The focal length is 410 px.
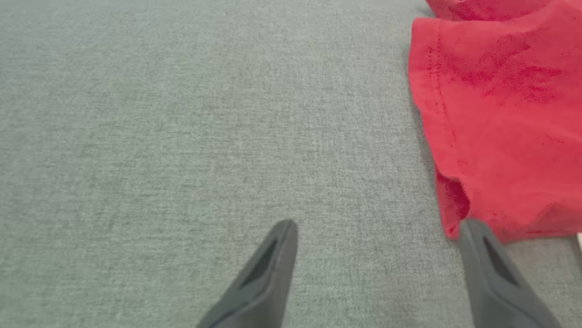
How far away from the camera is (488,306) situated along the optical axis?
2.86 inches

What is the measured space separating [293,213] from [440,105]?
0.341 feet

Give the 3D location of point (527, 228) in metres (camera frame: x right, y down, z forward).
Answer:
(0.099, 0.026, 0.151)

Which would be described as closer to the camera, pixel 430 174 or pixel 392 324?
pixel 392 324

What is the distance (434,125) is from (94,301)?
0.536 feet

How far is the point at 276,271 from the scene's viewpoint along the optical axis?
8.8 cm

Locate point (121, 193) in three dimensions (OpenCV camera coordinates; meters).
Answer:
(-0.067, 0.013, 0.177)

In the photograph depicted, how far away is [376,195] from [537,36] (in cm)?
13.6

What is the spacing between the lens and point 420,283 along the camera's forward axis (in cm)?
14.5

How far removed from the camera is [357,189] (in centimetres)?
17.6

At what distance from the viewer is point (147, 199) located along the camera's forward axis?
17.5 centimetres

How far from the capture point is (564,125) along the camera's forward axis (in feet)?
0.64

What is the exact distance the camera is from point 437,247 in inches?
6.09

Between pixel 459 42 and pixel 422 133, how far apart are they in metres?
0.06

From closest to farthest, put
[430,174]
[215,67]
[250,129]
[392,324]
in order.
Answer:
1. [392,324]
2. [430,174]
3. [250,129]
4. [215,67]

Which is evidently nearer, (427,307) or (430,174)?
(427,307)

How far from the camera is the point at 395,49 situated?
0.883ft

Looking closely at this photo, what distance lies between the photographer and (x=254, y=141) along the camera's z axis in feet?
0.65

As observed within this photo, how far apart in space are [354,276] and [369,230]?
0.02 metres

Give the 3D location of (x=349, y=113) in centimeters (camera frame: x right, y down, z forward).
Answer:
(3.1, -2.6, 21.3)

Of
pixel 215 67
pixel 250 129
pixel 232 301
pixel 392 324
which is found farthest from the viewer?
pixel 215 67

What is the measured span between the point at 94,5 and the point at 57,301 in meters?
0.23

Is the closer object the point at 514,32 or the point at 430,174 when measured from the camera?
the point at 430,174
